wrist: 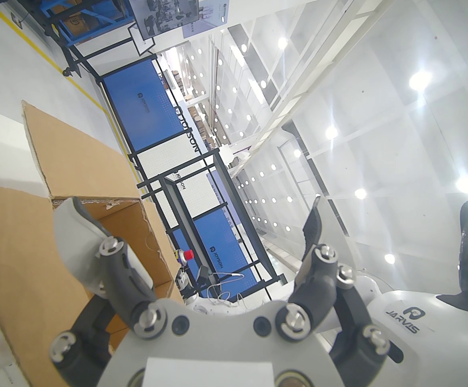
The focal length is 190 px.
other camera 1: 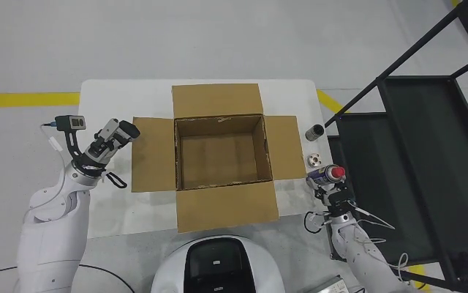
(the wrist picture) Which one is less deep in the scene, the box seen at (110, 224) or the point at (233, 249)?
The box seen at (110, 224), by the look of it.
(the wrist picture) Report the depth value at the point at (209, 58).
Close to 4.98 meters.
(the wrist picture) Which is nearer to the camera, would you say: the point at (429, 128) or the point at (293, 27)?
Looks like the point at (429, 128).
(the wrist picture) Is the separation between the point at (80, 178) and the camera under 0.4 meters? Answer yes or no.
Yes.
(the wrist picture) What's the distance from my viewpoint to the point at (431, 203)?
3.74 meters from the camera.
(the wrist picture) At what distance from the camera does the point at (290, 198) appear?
6.67 meters, roughly.
